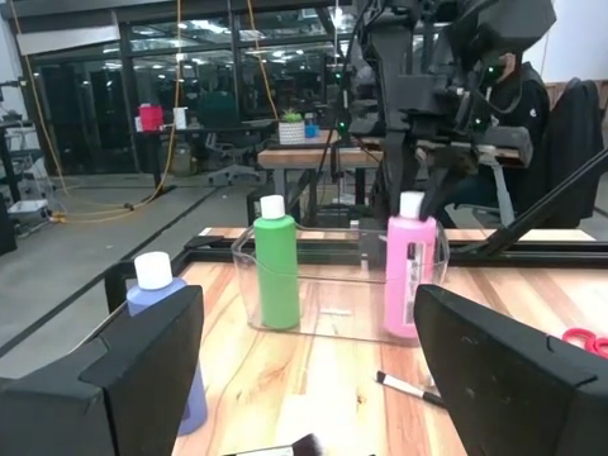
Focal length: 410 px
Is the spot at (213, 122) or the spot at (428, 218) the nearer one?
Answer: The closer one is the spot at (428, 218).
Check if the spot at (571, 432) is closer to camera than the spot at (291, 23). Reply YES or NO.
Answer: YES
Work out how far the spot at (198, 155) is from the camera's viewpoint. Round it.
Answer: 486 cm from the camera.
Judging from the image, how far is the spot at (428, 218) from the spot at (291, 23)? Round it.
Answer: It comes to 451 cm.
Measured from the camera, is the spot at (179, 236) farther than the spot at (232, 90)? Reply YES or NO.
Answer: NO
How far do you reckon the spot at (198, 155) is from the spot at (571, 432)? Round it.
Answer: It comes to 506 cm.
